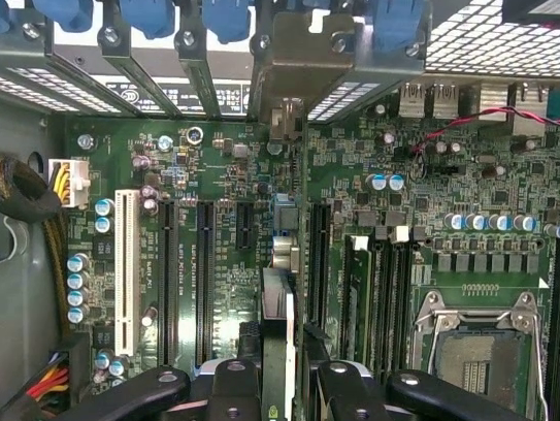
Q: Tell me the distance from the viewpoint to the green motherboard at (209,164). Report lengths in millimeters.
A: 217 millimeters
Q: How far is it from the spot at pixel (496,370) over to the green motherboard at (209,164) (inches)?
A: 8.0 inches
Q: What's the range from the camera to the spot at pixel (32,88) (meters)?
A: 0.143 meters
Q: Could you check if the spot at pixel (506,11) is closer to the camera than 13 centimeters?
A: Yep
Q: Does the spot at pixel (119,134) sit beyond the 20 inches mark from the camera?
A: Nope
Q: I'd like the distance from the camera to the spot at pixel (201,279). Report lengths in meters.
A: 0.220 meters
